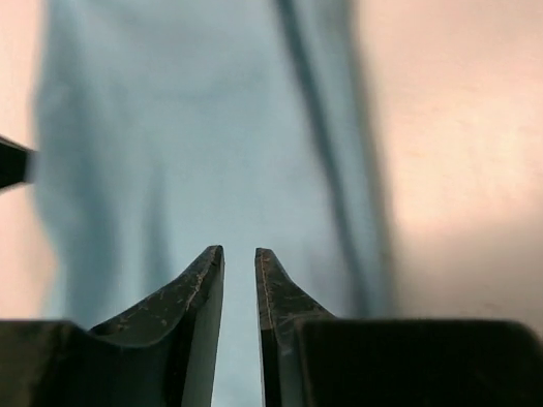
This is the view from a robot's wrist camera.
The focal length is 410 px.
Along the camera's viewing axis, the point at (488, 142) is 0.13m out.
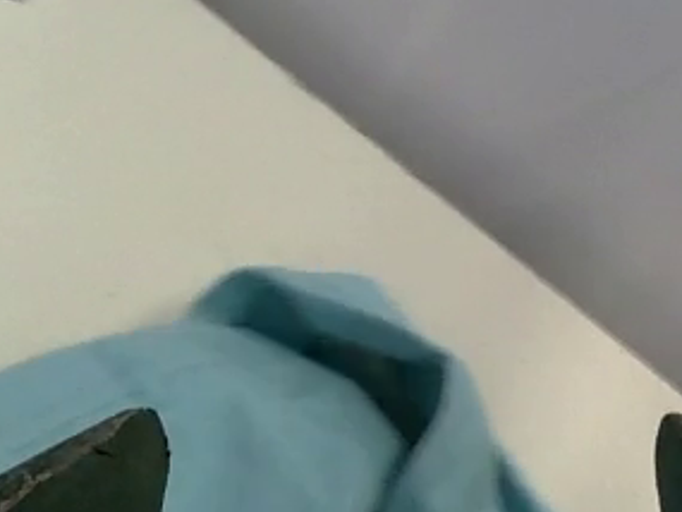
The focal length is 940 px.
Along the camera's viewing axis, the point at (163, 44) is 0.65m out.
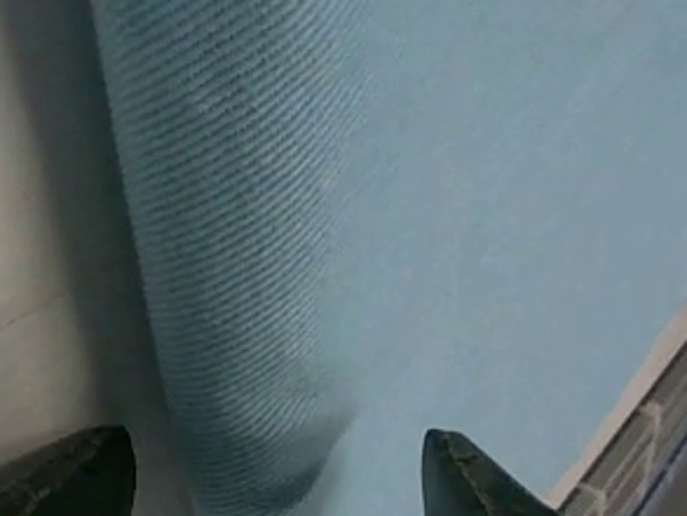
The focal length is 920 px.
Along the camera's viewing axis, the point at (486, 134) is 0.19m out.
